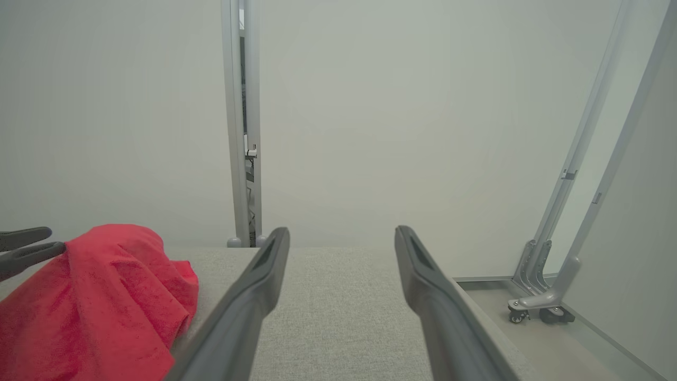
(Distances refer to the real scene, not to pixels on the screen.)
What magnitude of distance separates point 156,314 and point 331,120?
0.583 metres

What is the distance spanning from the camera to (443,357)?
0.202ft

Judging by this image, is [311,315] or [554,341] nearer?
[311,315]

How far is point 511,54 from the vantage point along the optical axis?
689 mm

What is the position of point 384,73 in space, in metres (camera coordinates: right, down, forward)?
(0.117, -0.344, 0.659)

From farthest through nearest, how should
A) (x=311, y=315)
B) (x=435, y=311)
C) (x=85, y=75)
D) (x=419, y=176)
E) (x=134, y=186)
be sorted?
(x=419, y=176), (x=134, y=186), (x=85, y=75), (x=311, y=315), (x=435, y=311)

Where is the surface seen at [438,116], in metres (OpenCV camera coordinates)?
(0.278, -0.257, 0.723)

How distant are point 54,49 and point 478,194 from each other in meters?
1.133

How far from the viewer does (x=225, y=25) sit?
567mm

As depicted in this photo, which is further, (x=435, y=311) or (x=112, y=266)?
(x=112, y=266)

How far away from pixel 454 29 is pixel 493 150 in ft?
1.165

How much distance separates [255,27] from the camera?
58.2cm

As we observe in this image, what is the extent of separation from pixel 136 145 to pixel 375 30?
631 millimetres

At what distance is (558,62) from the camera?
717 millimetres

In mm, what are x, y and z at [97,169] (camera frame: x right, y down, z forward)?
(-576, -95, 614)

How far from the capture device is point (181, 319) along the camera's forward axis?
0.231 metres

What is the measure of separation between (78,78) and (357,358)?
0.777 m

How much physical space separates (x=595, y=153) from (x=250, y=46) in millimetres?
1076

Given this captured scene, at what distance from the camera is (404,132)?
2.377 feet

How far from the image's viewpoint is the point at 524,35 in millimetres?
674

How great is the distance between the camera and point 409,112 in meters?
0.707

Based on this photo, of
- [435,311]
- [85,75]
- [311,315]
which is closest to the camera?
[435,311]
